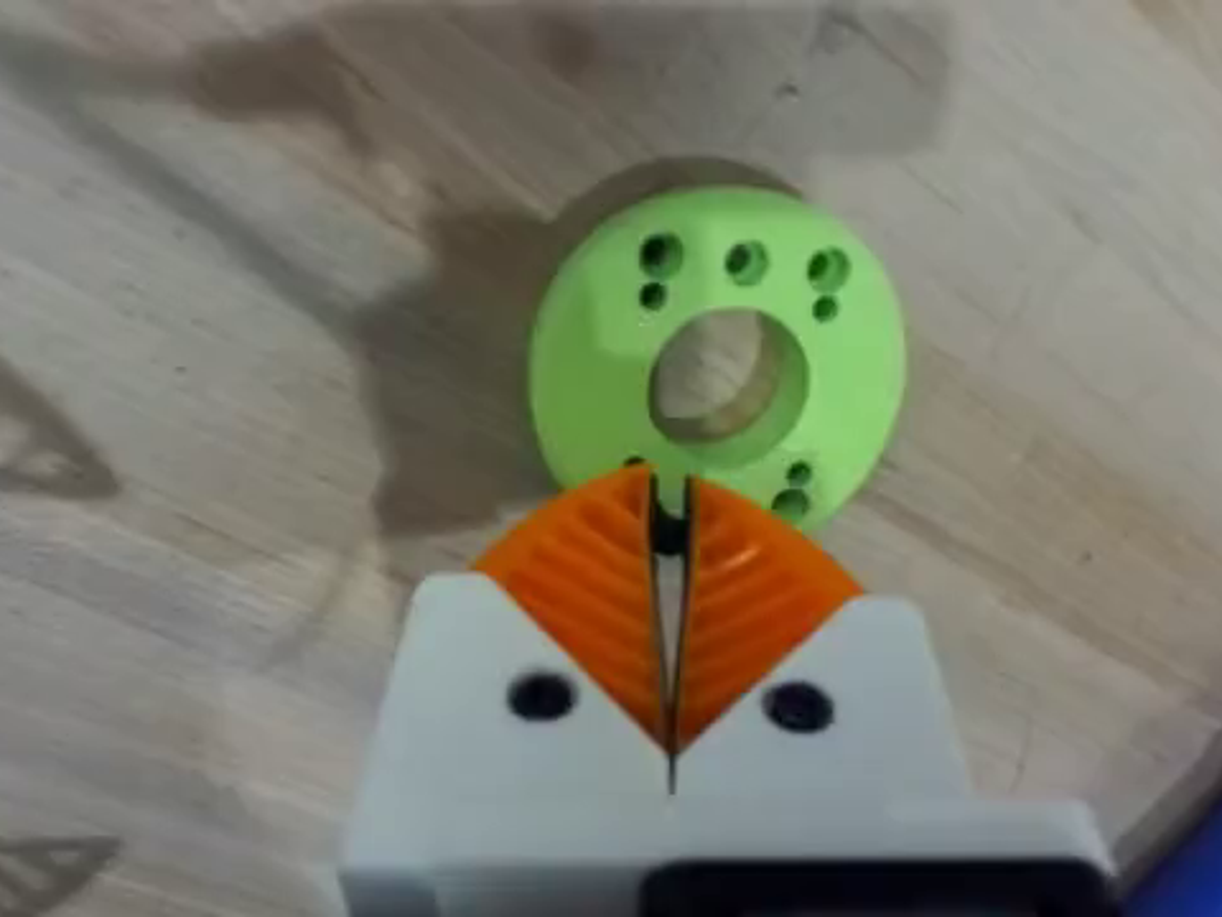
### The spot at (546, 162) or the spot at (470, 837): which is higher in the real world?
The spot at (470, 837) is higher.

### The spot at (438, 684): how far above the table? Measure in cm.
Its height is 12.0 centimetres.

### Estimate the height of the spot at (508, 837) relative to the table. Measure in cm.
It's 14.4 centimetres up.

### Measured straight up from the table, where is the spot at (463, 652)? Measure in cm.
It's 11.4 centimetres up.

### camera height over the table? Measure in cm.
The camera is at 21.5 centimetres.

